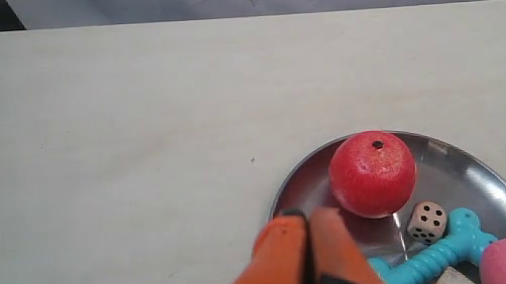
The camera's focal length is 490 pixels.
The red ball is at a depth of 17.4 in.
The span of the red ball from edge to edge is 3.2 in.
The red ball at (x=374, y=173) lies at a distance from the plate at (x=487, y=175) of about 5.8 in.
